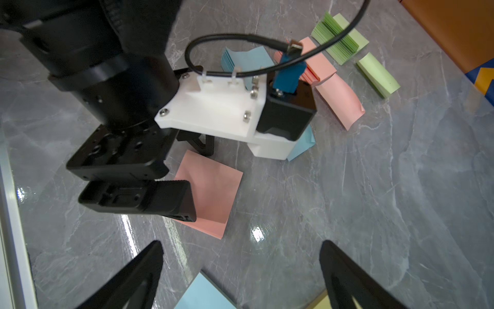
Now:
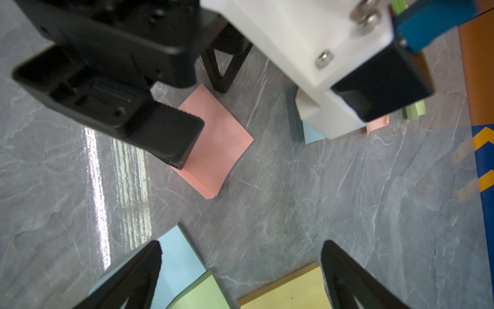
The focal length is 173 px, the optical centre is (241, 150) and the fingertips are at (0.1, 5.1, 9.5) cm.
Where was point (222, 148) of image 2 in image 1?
[224, 192]
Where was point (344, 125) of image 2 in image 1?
[282, 149]
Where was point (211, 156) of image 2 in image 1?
[216, 202]
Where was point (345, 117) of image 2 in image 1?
[279, 143]
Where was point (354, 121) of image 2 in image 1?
[287, 143]
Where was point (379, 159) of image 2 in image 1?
[373, 144]
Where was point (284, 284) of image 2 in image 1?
[319, 303]
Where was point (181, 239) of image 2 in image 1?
[206, 284]
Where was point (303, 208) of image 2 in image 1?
[313, 218]
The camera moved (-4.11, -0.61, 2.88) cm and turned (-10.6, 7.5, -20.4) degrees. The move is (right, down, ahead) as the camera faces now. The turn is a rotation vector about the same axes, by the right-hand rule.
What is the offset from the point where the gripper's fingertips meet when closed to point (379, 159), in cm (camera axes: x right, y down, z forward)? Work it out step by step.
In image 1: (373, 144)
Lens distortion: small
Corrected for the turn = (373, 144) rotated by (10.6, -7.5, 20.4) degrees = (340, 153)
Shift in x = 340 - 379 = -39 px
Pixels from centre = 340 - 241 = 99 px
Depth = (focal length * move right - pixels from centre * move ahead) / shift = (173 * (-4.11) - 99 * 2.88) / (-39) = (-711.03 - 285.12) / (-39) = -996.15 / (-39) = 25.5 cm
Right of the camera ~ 20.3 cm
Down from the camera ~ 1.1 cm
From the fingertips = (right, down, depth) - fingertips = (20.3, 1.1, 25.5) - (0.1, 5.1, 9.5) = (20.2, -4.0, 16.0) cm
Is that point where the fingertips would close? no
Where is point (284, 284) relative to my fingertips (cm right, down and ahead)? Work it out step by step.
In image 1: (319, 303)
Lens distortion: small, but non-square pixels can throw off triangulation
Depth ~ 19.1 cm
Right of the camera ~ 4.7 cm
Down from the camera ~ 13.8 cm
From the fingertips = (right, down, depth) - fingertips = (4.7, 13.8, 19.1) - (0.1, 5.1, 9.5) = (4.6, 8.7, 9.6) cm
Is that point where the fingertips would close? no
